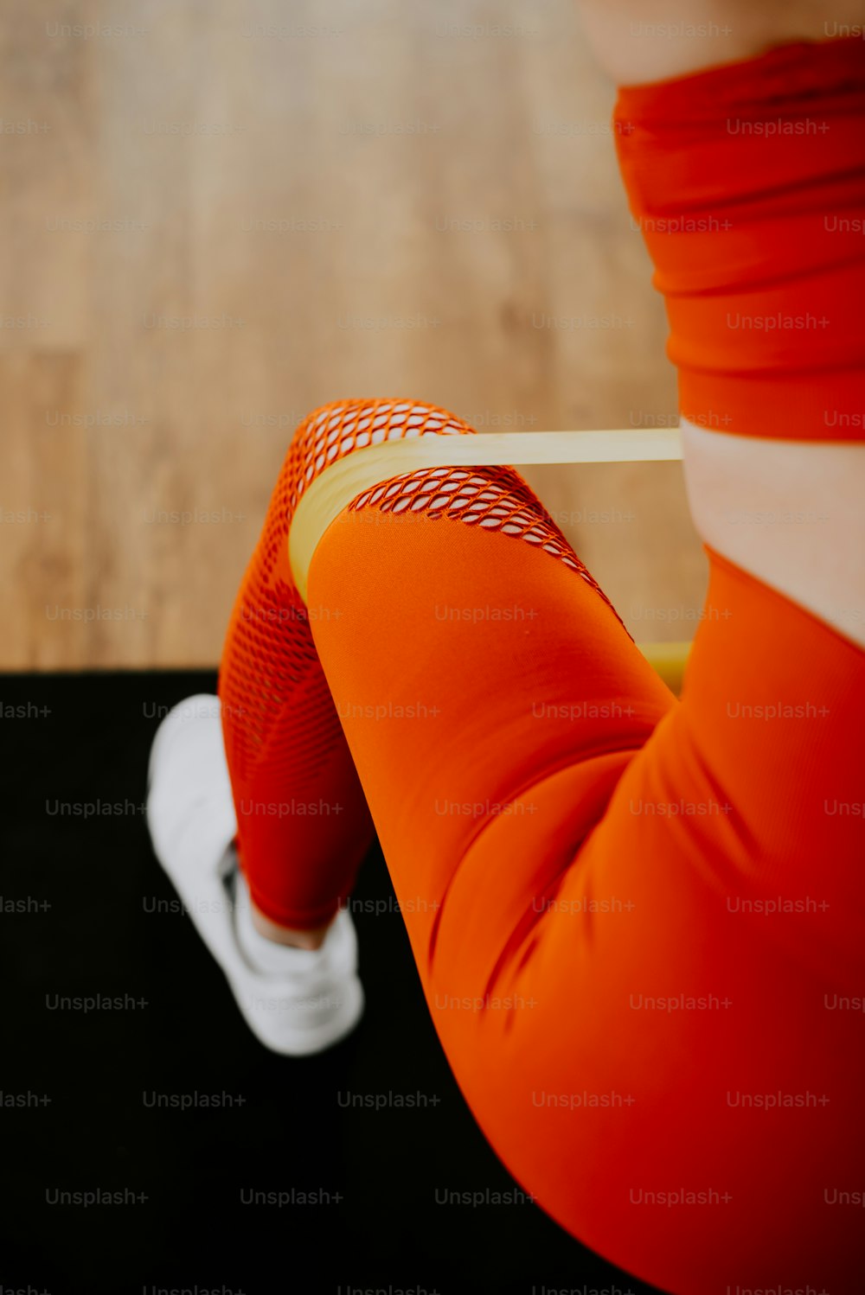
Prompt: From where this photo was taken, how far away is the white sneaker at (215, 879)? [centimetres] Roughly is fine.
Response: 118 centimeters

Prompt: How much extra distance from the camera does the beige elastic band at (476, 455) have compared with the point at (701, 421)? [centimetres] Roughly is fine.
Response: 19 centimeters

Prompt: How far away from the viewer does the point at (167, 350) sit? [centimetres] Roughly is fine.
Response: 157 centimeters

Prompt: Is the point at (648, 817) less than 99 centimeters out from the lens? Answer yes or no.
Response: yes

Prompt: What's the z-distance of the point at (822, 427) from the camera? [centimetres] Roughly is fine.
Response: 63 centimeters

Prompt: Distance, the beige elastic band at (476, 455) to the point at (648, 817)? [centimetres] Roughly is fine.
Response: 24 centimeters

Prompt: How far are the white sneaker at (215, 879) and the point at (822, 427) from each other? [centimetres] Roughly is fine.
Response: 66 centimeters

